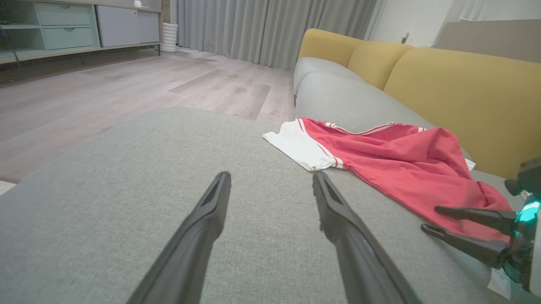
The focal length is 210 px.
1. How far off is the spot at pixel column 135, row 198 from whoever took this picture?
around 225 mm
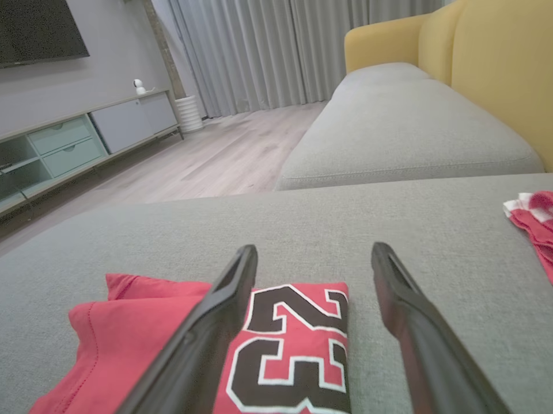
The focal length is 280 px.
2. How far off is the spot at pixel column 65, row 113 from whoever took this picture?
around 2382 mm
